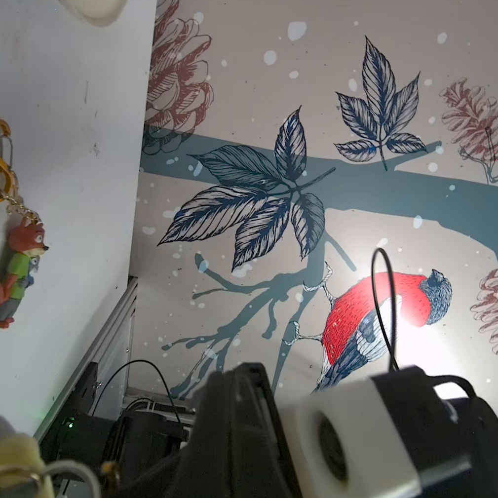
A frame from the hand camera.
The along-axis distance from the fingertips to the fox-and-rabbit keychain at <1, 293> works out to 0.12 meters.
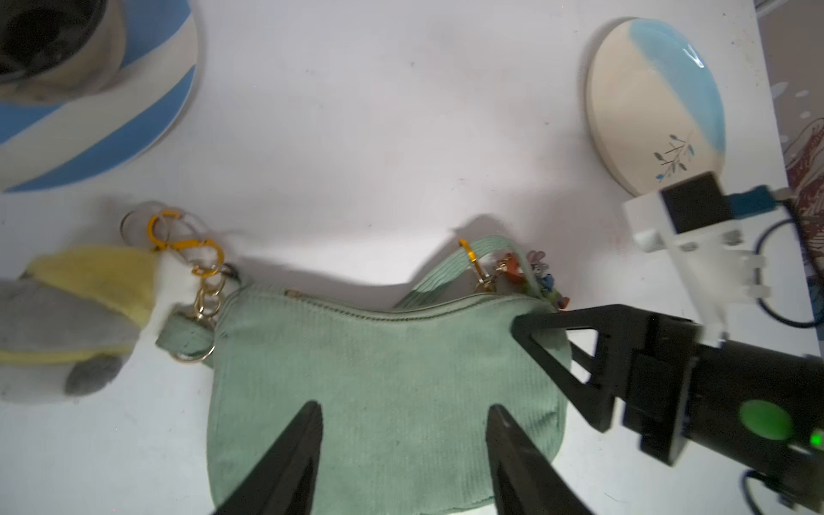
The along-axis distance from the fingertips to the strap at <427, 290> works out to 0.14 meters.
